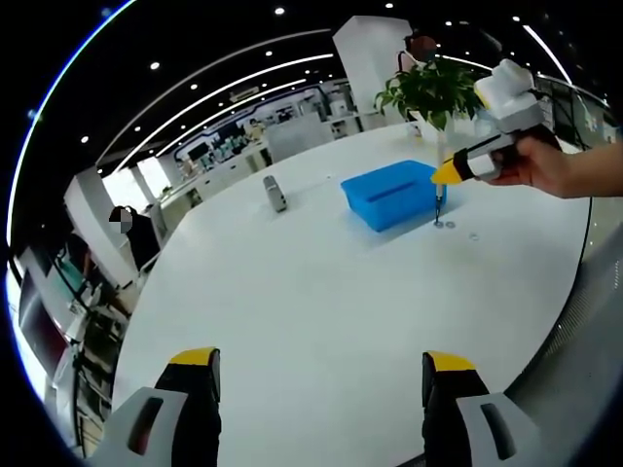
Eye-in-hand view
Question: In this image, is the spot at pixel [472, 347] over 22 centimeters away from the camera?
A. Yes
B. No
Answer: B. No

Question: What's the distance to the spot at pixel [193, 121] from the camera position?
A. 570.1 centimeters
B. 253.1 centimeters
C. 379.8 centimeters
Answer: C. 379.8 centimeters

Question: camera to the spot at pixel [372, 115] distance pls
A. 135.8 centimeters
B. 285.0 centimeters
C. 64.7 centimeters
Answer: B. 285.0 centimeters

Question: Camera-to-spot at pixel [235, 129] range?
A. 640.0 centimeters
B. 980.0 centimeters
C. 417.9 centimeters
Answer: C. 417.9 centimeters

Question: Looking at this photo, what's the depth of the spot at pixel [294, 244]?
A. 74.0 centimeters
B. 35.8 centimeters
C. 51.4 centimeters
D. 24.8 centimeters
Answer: B. 35.8 centimeters

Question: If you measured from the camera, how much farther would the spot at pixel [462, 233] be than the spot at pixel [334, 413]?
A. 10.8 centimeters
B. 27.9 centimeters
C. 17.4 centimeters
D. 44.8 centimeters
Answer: A. 10.8 centimeters

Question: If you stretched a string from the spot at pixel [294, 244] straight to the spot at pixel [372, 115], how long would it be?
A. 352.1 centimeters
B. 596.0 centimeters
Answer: A. 352.1 centimeters

